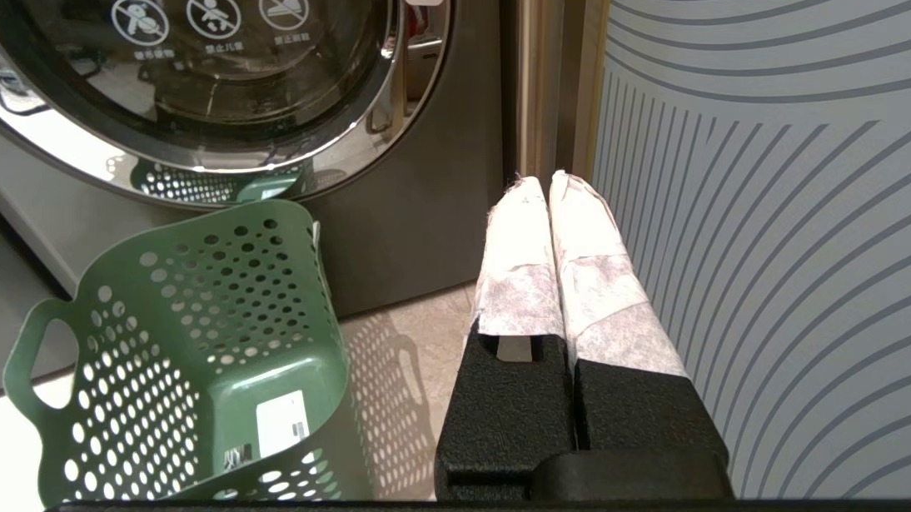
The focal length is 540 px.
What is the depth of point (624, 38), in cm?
34.0
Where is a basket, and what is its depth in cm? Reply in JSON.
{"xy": [206, 415], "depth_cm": 81.2}
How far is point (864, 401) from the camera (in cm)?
23.3
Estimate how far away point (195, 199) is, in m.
0.712
